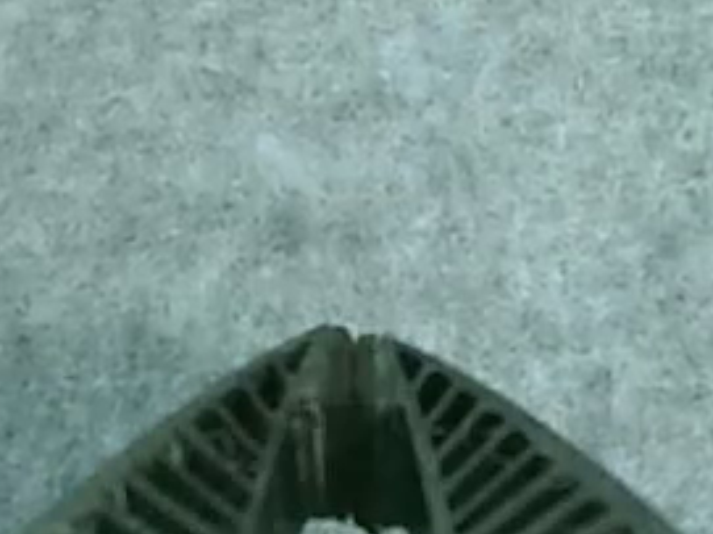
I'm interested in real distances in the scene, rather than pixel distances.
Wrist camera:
point <90, 172>–point <319, 48> distance: 4.1 cm
farther from viewpoint point <359, 143> vs point <193, 469>: point <359, 143>
viewer distance to point <382, 248>: 17.9 cm
depth at point <90, 172>: 18.7 cm
point <545, 351> depth estimate: 17.3 cm
